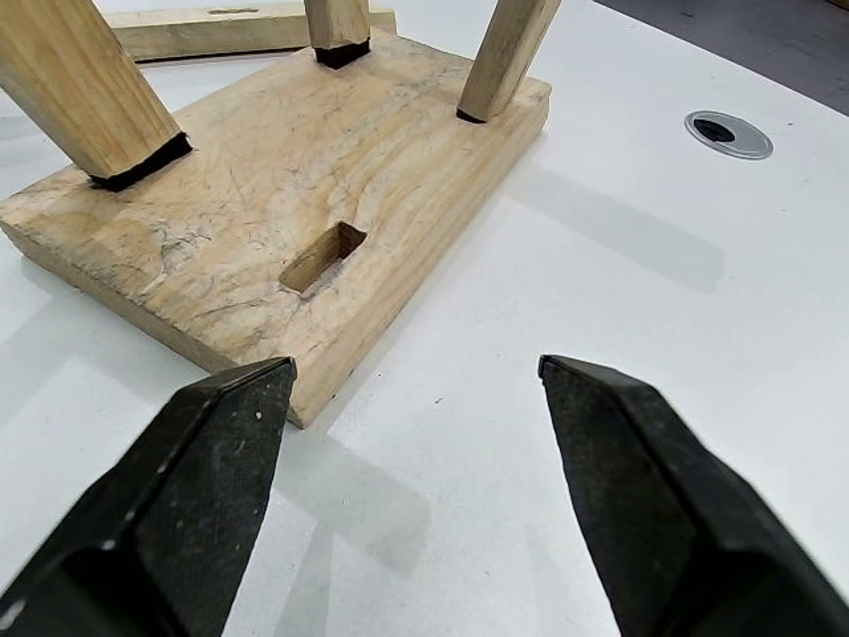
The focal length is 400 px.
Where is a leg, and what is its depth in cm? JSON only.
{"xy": [66, 69], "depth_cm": 12.4}
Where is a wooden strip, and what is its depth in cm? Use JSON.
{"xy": [520, 23], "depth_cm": 17.1}
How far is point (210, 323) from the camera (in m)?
0.125
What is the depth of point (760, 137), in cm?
27.4
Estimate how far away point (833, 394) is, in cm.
16.0
